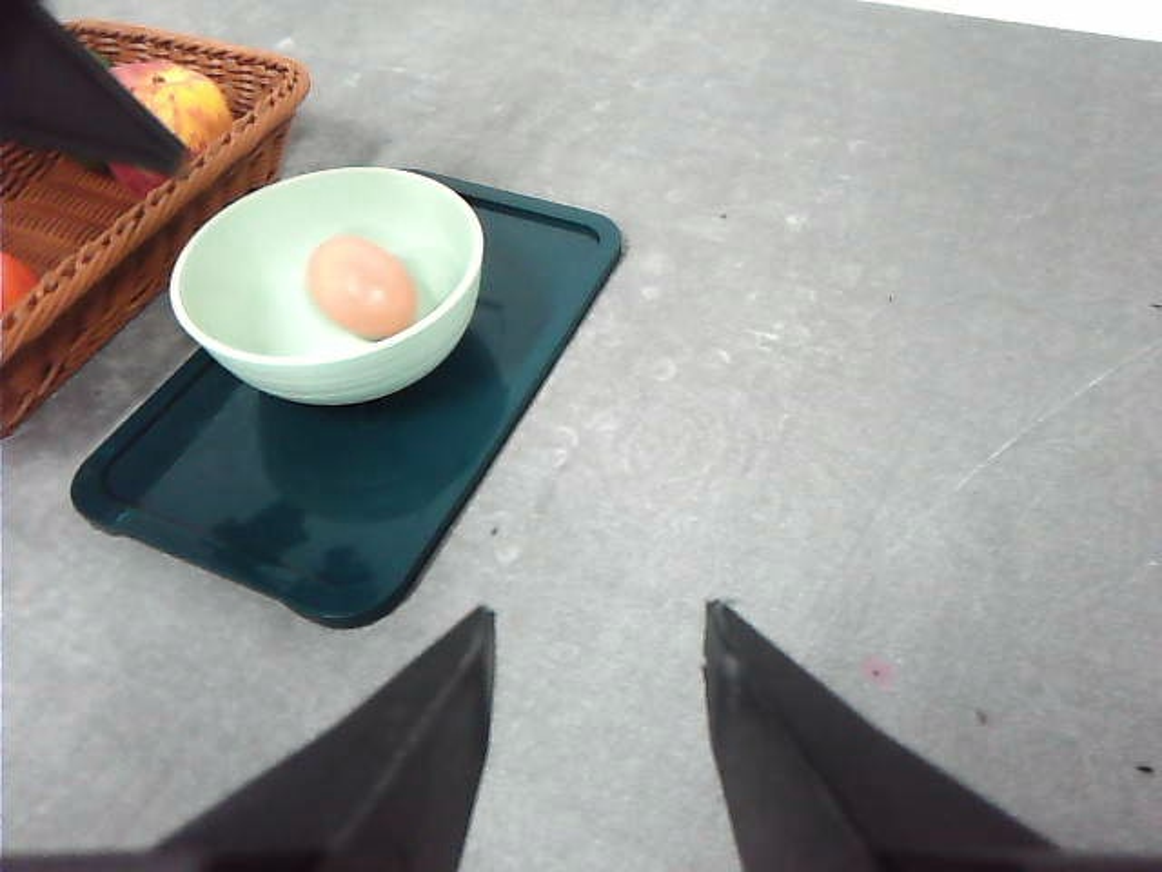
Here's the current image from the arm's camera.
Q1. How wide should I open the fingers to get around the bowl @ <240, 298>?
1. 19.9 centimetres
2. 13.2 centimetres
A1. 2

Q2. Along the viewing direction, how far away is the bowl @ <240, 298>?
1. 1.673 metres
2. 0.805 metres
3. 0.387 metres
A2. 3

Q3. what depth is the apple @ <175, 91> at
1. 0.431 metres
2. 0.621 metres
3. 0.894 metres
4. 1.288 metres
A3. 1

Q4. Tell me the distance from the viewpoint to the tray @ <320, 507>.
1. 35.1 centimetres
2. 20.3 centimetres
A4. 1

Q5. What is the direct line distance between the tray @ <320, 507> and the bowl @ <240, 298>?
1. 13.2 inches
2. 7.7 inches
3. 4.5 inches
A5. 3

